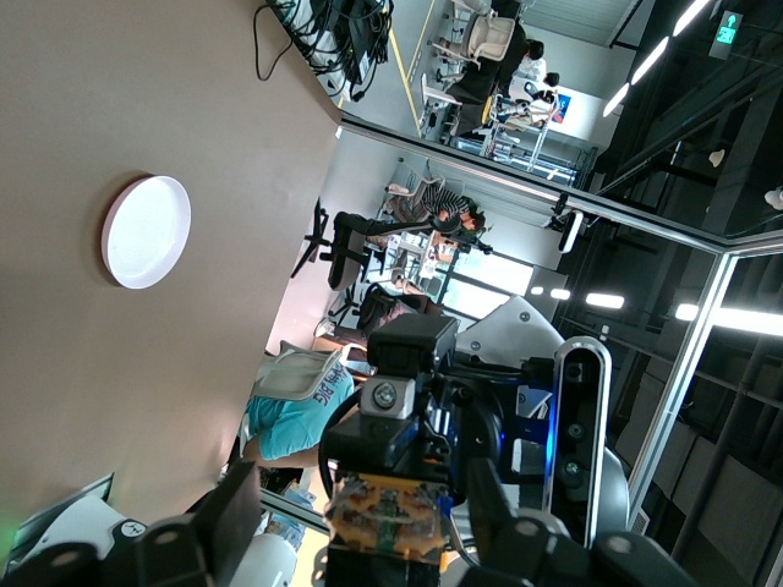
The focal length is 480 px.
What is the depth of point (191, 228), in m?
0.882
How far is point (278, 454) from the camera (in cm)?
172.8
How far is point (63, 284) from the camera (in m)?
0.636
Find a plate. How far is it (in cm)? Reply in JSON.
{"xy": [148, 220], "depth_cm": 74.7}
